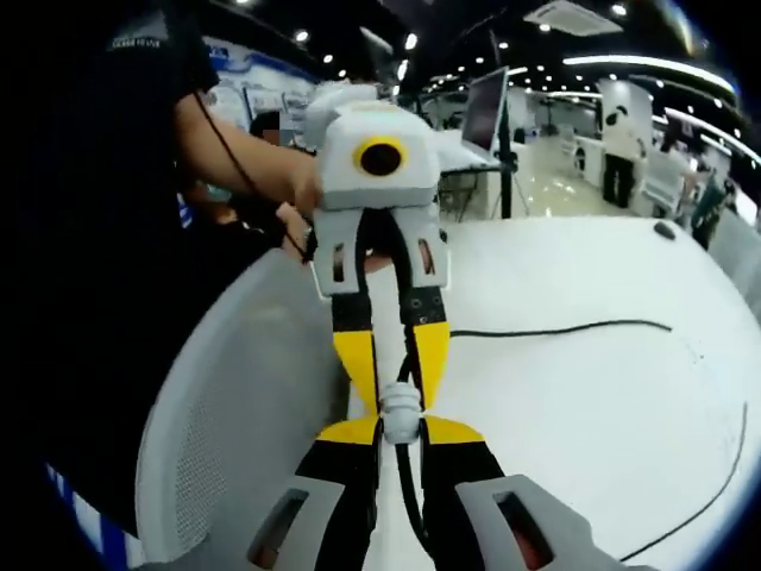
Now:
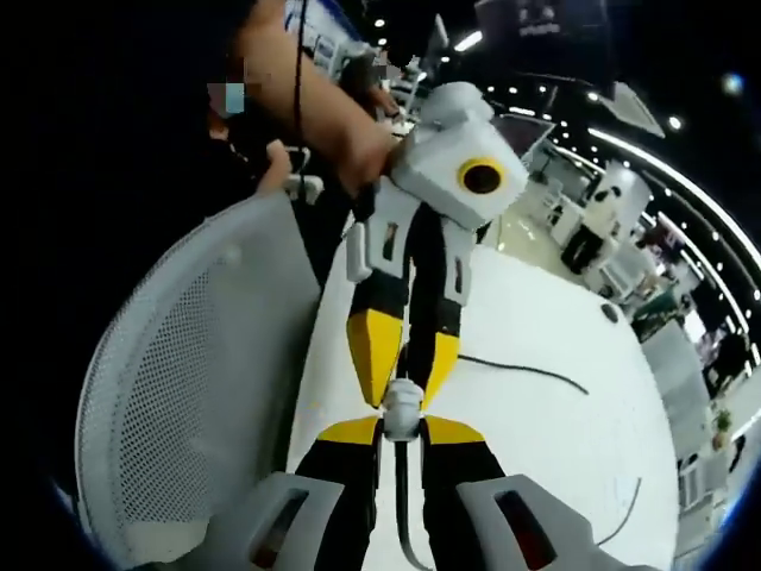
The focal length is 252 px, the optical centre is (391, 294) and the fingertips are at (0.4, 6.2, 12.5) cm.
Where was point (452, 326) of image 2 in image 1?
[431, 313]
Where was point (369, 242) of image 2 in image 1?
[318, 273]
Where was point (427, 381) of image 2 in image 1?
[421, 380]
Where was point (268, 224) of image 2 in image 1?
[275, 281]
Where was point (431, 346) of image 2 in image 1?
[414, 343]
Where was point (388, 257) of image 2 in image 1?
[340, 278]
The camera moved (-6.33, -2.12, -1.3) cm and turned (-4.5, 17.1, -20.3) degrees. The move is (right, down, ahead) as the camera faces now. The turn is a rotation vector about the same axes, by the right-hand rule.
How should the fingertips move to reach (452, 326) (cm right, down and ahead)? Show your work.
Same point in image 1: (431, 313)
Lens distortion: small
Corrected for the turn = (431, 313) rotated by (4.5, -17.1, 20.3) degrees = (351, 293)
Shift in x = 351 - 452 = -101 px
Pixels from centre = 351 - 391 = -40 px
Depth = (focal length · move right - pixels from centre · move ahead) / shift = (252 · (-6.33) - (-40) · (-1.3)) / (-101) = (-1595.16 - 52) / (-101) = -1647.16 / (-101) = 16.3 cm
Right of the camera ≈ 4.1 cm
Down from the camera ≈ 2.1 cm
Offset = (right, down, depth) - fingertips = (4.1, 2.1, 16.3) - (0.4, 6.2, 12.5) = (3.7, -4.1, 3.8) cm
Is that point where the fingertips would close? no
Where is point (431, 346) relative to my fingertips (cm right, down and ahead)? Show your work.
Same point in image 1: (414, 343)
Lens distortion: small
Corrected for the turn = (414, 343) rotated by (4.5, -17.1, 20.3) degrees = (324, 316)
Shift in x = 324 - 431 = -107 px
Pixels from centre = 324 - 391 = -67 px
Depth = (focal length · move right - pixels from centre · move ahead) / shift = (252 · (-6.33) - (-67) · (-1.3)) / (-107) = (-1595.16 - 87.1) / (-107) = -1682.26 / (-107) = 15.7 cm
Right of the camera = (x - centre x) · depth / focal length = (431 - 391) · 15.7 / 252 = 2.5 cm
Down from the camera = (y - centre y) · depth / focal length = (346 - 294) · 15.7 / 252 = 3.2 cm
Offset = (right, down, depth) - fingertips = (2.5, 3.2, 15.7) - (0.4, 6.2, 12.5) = (2.1, -3.0, 3.2) cm
Is that point where the fingertips would close? no
